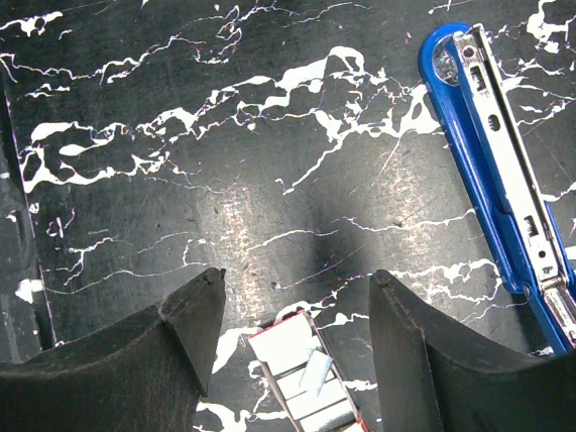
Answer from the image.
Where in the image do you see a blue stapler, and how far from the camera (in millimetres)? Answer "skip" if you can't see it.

(503, 172), 213 mm

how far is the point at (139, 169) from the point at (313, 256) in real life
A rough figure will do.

About 116 mm.

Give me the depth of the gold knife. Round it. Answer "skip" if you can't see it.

skip

